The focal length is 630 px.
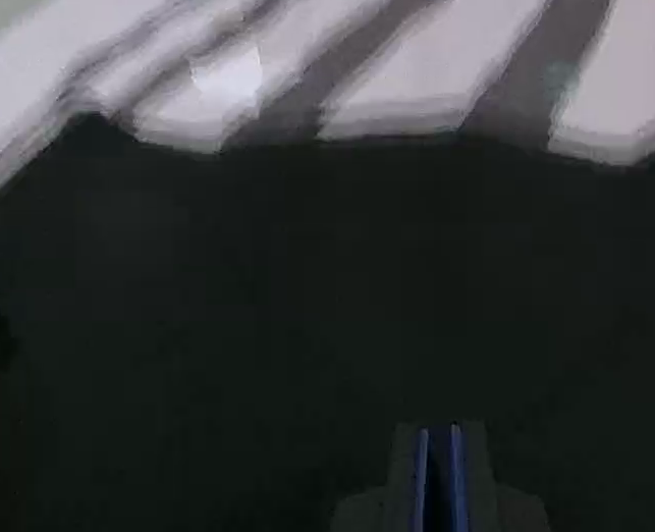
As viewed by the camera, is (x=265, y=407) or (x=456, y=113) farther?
(x=456, y=113)

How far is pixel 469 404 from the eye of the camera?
6.11 inches

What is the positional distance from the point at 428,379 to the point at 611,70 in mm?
180

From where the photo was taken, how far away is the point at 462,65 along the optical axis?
284 mm

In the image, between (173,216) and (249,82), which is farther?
(249,82)

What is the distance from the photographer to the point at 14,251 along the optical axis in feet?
0.849

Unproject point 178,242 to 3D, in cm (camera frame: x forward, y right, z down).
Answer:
(22.9, -5.5, -0.9)

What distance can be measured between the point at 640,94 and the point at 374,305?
154 millimetres

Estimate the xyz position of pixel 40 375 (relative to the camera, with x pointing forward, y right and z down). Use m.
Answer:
(0.196, -0.097, 0.035)

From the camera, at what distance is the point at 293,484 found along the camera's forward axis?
15.0 centimetres

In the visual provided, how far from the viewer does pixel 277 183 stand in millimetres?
240

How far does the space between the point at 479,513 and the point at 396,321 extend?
98 mm

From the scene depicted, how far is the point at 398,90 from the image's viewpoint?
280mm

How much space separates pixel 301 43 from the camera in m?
0.341

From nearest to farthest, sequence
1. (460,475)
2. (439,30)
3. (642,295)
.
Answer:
(460,475) < (642,295) < (439,30)

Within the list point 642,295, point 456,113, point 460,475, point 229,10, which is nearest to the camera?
point 460,475

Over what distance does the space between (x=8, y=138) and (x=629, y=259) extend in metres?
0.366

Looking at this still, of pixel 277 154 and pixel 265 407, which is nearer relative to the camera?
pixel 265 407

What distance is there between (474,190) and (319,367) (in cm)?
8.3

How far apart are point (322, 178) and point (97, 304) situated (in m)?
0.094

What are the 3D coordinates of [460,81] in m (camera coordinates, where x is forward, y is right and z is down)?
(0.273, 0.058, -0.084)

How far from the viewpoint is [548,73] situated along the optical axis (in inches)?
10.35

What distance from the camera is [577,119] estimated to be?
0.235 m
